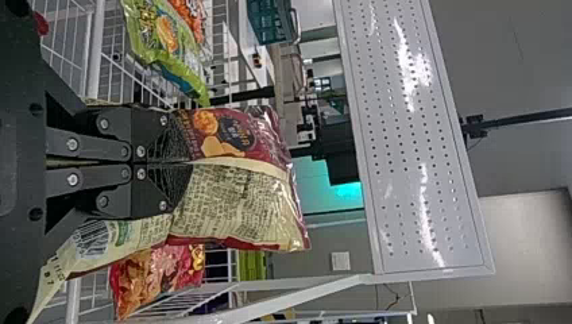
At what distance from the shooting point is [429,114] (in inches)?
21.63

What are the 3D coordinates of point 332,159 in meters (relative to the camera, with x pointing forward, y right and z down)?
(1.525, 0.219, -0.004)

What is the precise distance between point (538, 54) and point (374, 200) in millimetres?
2305

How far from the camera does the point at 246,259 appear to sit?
6.185ft

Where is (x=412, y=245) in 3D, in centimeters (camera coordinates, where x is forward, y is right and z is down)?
(49.4, 20.6, 14.3)

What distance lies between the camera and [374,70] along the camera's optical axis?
1.949 feet

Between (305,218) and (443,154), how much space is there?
69.19 inches

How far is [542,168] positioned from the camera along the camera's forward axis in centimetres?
207.7

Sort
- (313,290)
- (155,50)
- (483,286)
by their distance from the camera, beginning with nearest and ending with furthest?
(313,290) → (155,50) → (483,286)

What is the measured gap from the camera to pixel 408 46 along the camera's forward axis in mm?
598

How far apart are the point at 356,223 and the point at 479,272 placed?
1.68 meters

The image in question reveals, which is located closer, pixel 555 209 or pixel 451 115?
pixel 451 115

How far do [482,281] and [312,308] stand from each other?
1.13m

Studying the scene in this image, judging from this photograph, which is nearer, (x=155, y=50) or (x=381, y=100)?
(x=155, y=50)

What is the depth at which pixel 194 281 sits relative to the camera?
46.5 centimetres

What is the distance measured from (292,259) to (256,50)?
58.84 inches

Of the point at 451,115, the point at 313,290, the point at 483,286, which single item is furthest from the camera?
the point at 483,286

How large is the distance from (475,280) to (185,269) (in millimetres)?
2093

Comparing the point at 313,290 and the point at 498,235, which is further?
the point at 498,235

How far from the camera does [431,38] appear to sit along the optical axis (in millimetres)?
596

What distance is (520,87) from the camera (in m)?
2.18

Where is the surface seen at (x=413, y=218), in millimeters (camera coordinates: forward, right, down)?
(504, 212, 99)

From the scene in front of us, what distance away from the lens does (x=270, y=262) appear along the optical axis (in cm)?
202.8
